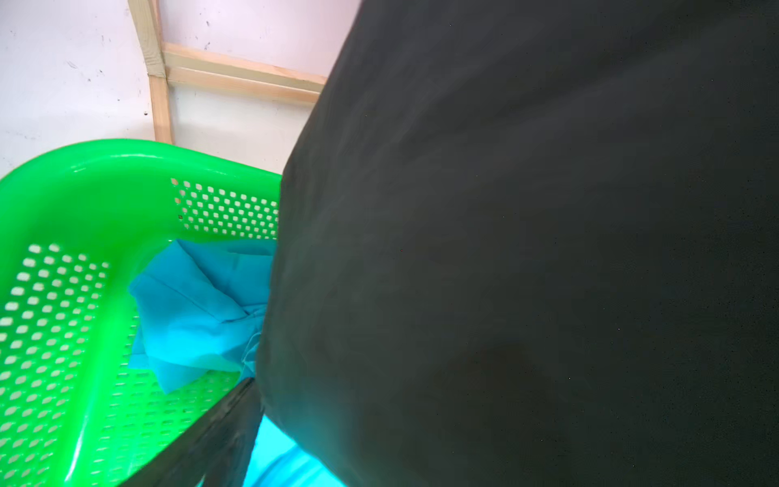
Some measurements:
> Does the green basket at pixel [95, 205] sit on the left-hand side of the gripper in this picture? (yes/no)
Yes.
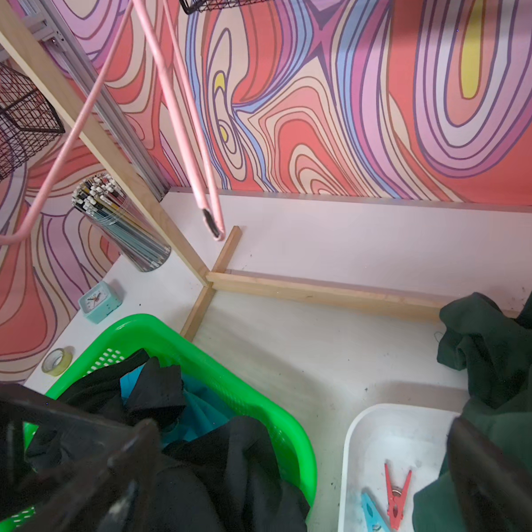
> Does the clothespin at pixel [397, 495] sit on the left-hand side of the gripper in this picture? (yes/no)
No.
